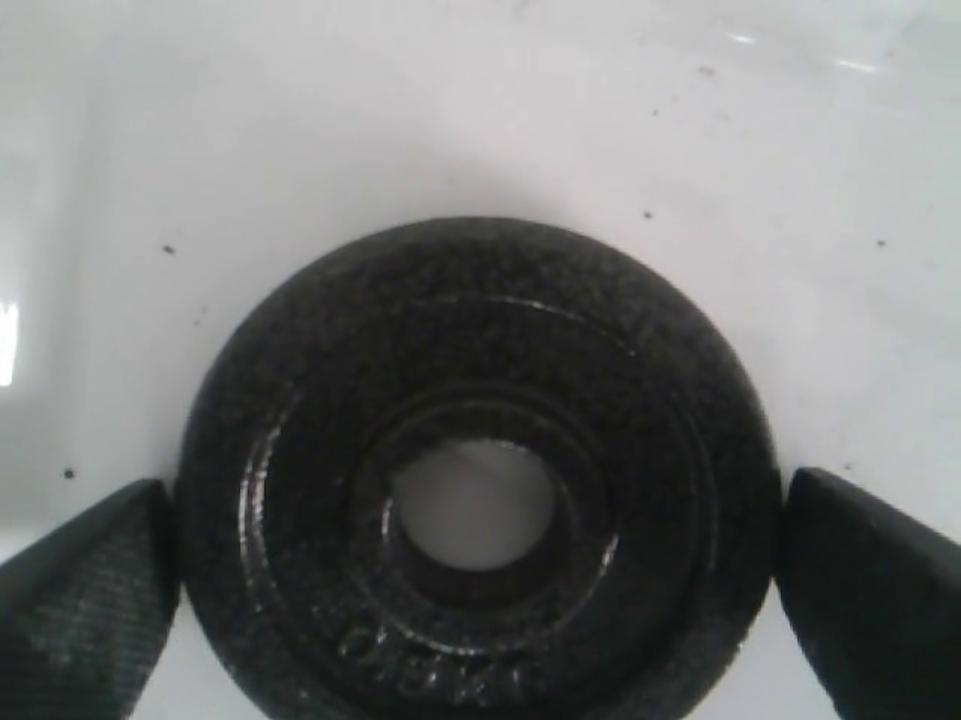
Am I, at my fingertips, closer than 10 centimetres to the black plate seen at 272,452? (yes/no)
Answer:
yes
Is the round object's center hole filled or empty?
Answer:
The center hole is empty.
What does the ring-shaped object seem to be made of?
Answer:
Black-coated metal
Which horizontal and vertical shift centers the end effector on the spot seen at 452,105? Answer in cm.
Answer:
0.5 left; 6.7 up
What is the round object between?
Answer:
The two dark gripper fingers
